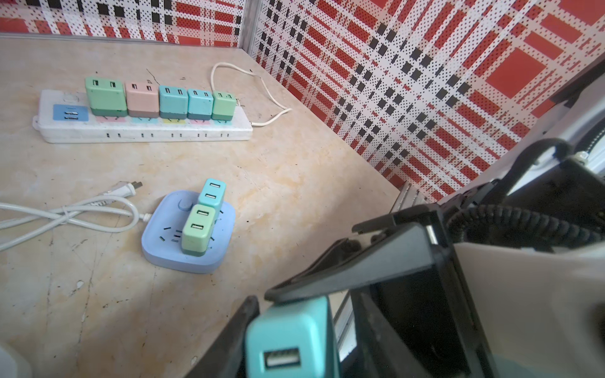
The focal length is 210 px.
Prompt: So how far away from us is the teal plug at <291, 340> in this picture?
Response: Around 69 mm.

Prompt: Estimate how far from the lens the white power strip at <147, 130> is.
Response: 345 mm, roughly.

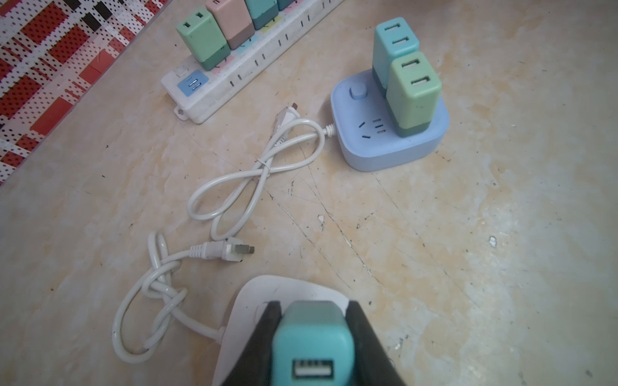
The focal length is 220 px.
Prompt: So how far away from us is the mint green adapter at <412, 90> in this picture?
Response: Around 153 mm.

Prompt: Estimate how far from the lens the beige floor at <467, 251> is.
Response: 176 mm, roughly.

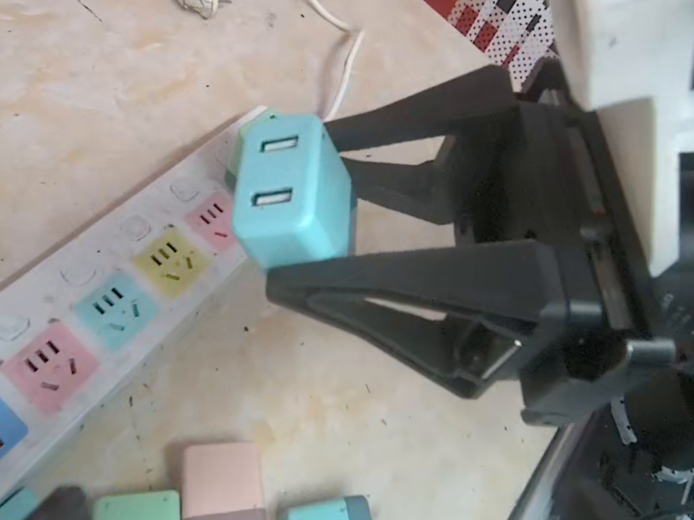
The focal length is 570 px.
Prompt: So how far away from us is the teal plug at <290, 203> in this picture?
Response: Around 157 mm.

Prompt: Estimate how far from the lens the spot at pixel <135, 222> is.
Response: 346 mm, roughly.

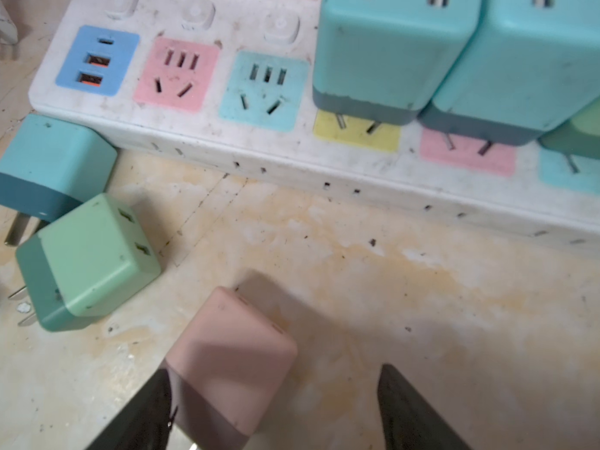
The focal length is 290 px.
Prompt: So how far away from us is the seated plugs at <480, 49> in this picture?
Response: Around 88 mm.

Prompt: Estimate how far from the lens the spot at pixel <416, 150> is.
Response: 122 mm, roughly.

